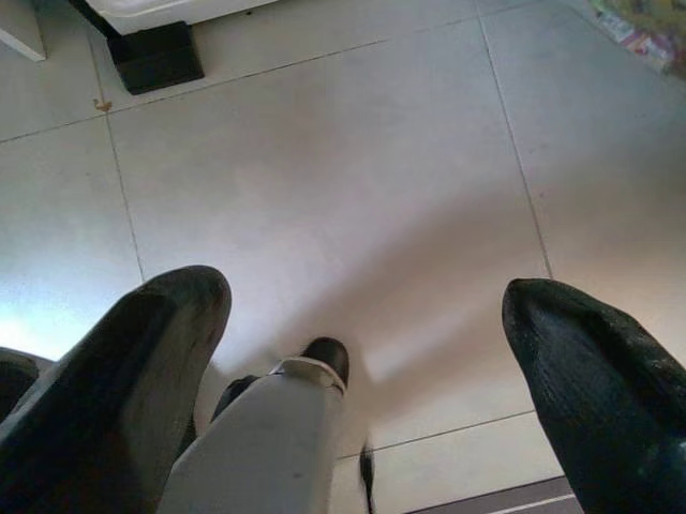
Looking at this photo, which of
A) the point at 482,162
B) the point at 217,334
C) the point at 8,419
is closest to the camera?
the point at 8,419

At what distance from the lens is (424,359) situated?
0.617 m

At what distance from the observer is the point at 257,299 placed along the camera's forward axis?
638 mm

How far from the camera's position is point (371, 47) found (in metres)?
0.634

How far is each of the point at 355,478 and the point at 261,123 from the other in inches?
20.96

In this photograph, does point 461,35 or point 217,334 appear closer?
point 217,334

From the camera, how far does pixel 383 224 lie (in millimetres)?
629

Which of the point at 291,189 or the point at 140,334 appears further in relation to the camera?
the point at 291,189

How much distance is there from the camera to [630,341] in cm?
6.7

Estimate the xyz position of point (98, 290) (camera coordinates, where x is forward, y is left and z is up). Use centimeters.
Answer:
(64.2, 36.5, -5.8)

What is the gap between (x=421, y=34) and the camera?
2.072 feet

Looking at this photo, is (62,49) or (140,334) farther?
(62,49)

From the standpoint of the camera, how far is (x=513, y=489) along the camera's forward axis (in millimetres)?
604

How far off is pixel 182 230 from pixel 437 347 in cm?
40.7

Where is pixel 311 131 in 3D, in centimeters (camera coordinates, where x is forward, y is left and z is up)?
(63.5, 4.7, 17.6)

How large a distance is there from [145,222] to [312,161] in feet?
0.863

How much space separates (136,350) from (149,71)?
0.667 metres

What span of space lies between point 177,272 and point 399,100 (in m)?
0.599

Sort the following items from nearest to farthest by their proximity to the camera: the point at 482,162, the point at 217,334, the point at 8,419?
the point at 8,419, the point at 217,334, the point at 482,162

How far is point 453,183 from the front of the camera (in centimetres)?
62.5

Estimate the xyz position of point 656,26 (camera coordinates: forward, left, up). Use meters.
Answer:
(0.538, -0.387, 0.279)

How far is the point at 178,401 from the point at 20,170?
0.746 metres

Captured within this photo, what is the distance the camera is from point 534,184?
62.1cm
